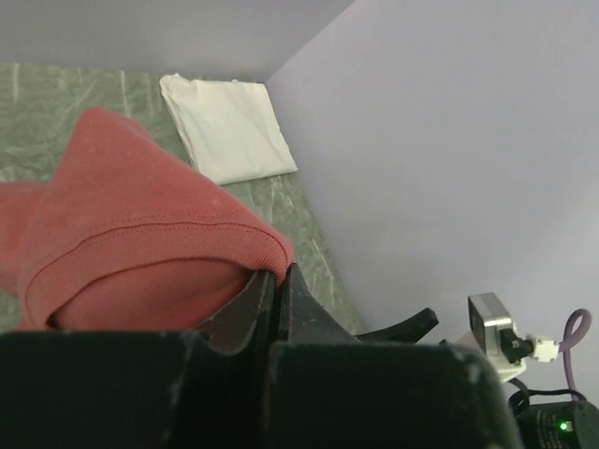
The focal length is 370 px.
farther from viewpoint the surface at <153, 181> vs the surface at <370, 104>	The surface at <370, 104>.
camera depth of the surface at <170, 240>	132 millimetres.
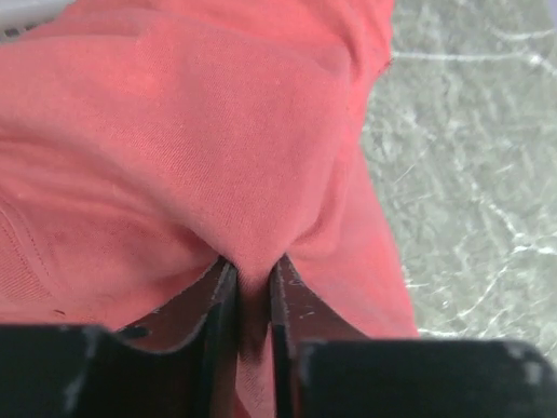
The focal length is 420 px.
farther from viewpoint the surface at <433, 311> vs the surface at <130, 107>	The surface at <433, 311>.
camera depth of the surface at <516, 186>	479 millimetres.
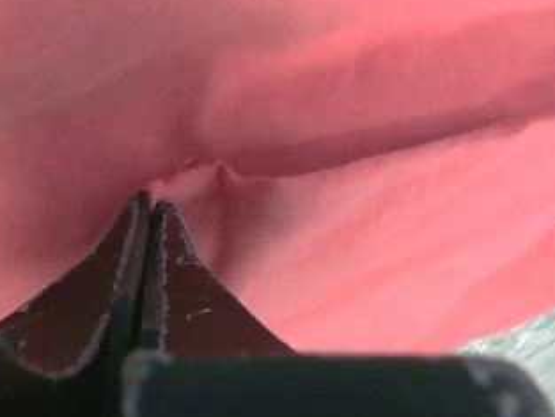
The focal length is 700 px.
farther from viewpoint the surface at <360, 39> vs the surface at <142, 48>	The surface at <360, 39>.
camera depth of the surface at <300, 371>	34 millimetres.
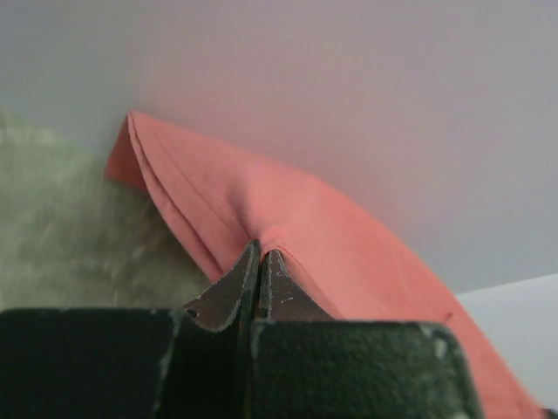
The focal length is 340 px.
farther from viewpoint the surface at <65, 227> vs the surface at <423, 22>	The surface at <65, 227>.
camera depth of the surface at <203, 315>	75 millimetres.
